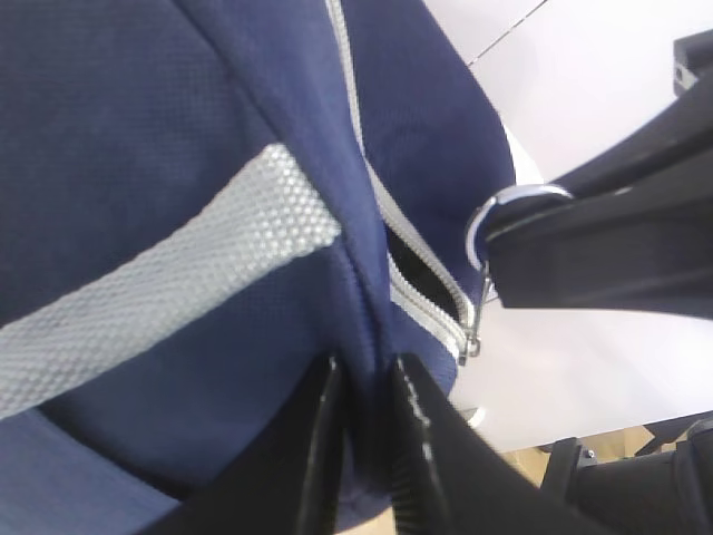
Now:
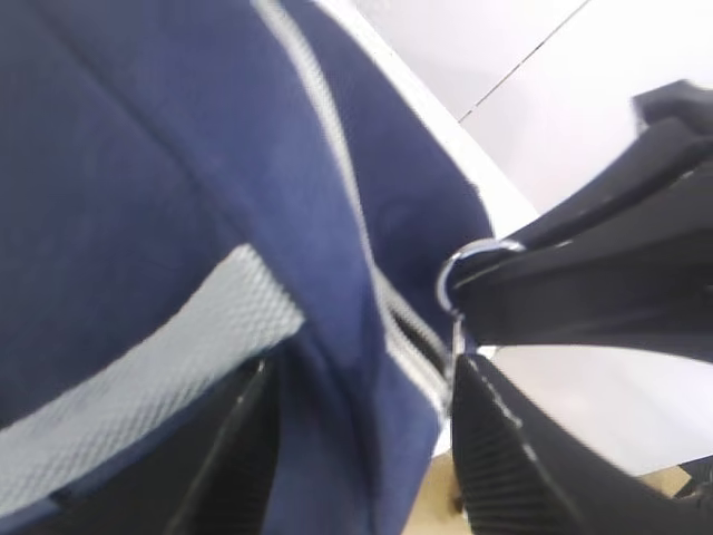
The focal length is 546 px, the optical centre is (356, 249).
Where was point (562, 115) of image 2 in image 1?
[565, 72]
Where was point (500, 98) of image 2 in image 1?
[504, 51]
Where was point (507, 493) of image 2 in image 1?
on the gripper
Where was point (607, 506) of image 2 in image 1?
on the gripper
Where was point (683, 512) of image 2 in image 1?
on the gripper
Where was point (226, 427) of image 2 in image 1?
on the gripper
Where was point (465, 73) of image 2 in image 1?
[470, 21]
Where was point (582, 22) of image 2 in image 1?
out of view
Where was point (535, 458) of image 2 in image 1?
on the gripper
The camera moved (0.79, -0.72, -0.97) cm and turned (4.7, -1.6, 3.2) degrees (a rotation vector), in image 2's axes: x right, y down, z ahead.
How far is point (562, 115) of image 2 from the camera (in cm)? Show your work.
Same point in image 1: (565, 72)
Lens distortion: small
Without the rotation = (565, 72) rotated by (-4.7, 1.6, -3.2) degrees = (569, 107)
Disparity in y = 107 - 115 = -8 px, too small to triangulate
Depth ≈ 83.6 cm
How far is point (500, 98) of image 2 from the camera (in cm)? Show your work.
Same point in image 1: (504, 51)
Lens distortion: small
Without the rotation = (504, 51) rotated by (-4.7, 1.6, -3.2) degrees = (506, 91)
Disparity in y = 91 - 98 = -7 px, too small to triangulate
Depth ≈ 88.6 cm
